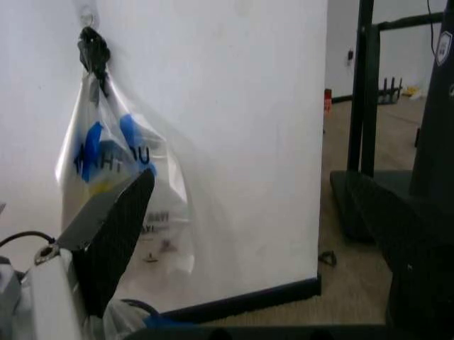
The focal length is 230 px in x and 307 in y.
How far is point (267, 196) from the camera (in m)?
0.607
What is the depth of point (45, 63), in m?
0.469
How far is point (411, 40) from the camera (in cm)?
243.3
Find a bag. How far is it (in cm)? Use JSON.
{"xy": [111, 144], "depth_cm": 45.9}
